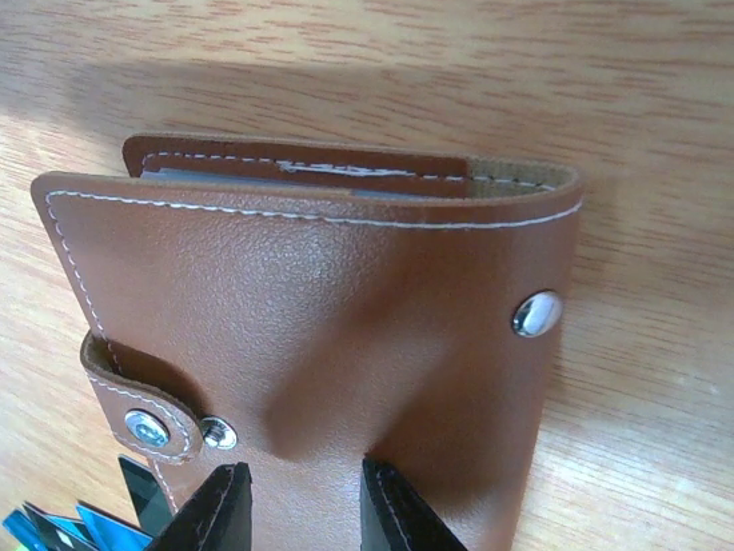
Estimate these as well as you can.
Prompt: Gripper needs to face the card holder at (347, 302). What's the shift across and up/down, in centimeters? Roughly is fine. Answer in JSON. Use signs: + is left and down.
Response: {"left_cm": -1, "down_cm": -4}

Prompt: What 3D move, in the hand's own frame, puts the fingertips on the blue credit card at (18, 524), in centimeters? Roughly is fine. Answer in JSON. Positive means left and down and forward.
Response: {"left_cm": 16, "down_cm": 16, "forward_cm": 13}

